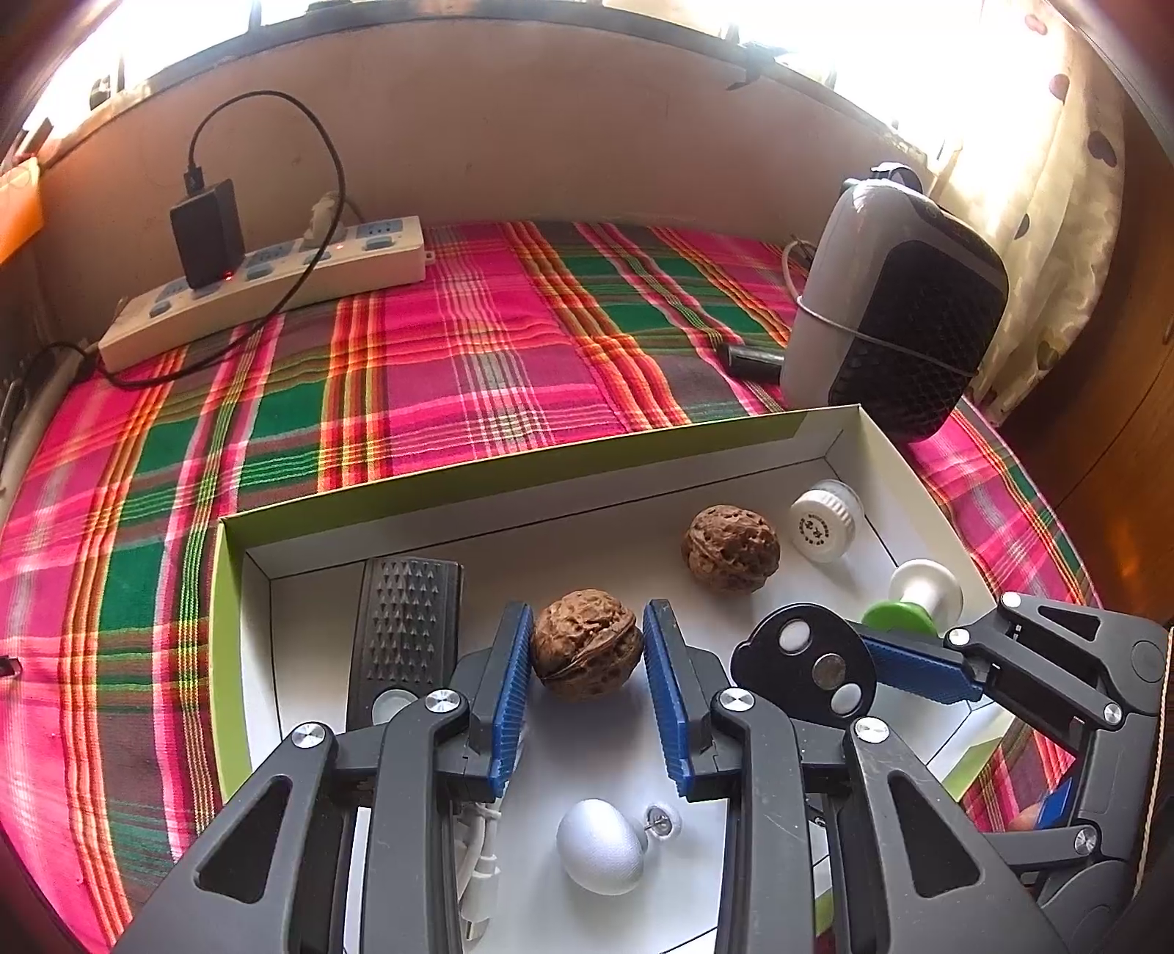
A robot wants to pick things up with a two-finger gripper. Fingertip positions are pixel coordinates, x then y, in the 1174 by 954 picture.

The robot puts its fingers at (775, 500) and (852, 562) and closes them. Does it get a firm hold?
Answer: Yes

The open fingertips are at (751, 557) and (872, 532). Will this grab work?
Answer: No

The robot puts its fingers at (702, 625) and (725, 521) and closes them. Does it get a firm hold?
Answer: Yes

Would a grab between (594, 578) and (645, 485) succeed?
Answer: No

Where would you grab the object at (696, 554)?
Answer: [[633, 541], [796, 604]]

